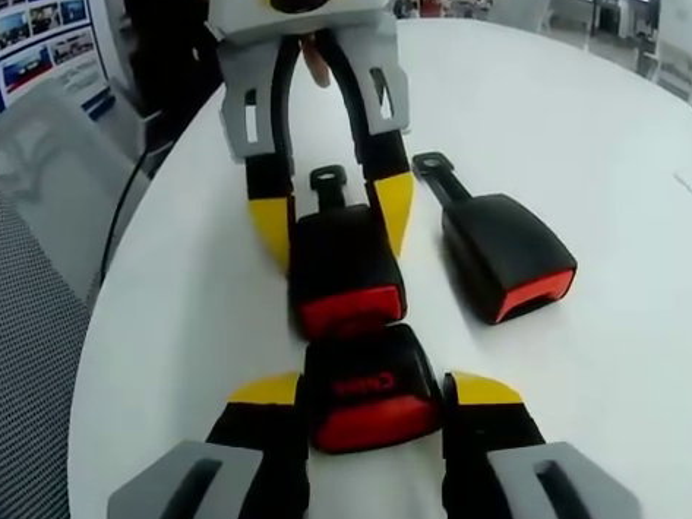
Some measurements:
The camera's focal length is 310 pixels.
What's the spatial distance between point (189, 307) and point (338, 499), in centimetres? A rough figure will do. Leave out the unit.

14

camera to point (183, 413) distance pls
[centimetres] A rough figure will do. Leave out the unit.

13

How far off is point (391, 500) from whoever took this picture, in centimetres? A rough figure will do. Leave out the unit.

9

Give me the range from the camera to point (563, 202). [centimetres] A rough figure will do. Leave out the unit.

19

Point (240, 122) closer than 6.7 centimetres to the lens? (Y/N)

N

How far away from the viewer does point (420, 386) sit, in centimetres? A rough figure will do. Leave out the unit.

10

